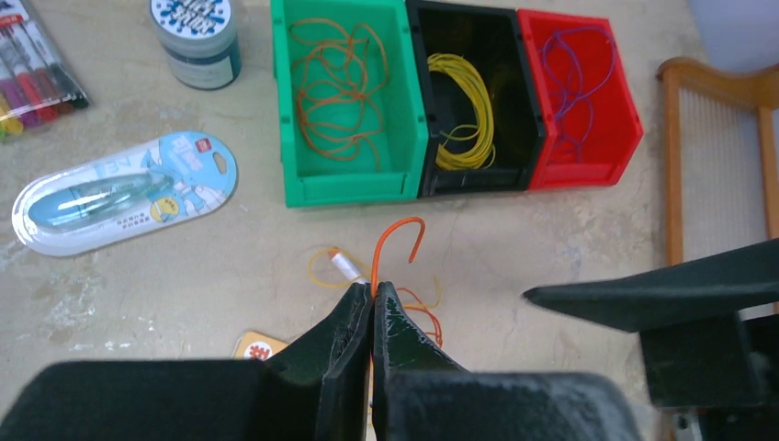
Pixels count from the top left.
Measure how far the black bin at <474, 32> and the carded correction tape at <163, 183> are from each other. In centimetres, please. Roughly is fine. Write numbers in words.
Answer: Thirty-three centimetres.
